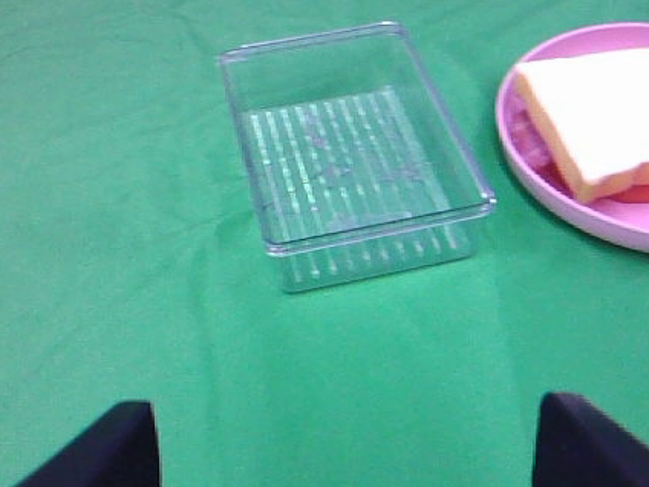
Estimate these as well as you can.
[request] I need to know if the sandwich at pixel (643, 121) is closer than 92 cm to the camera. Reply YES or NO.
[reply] YES
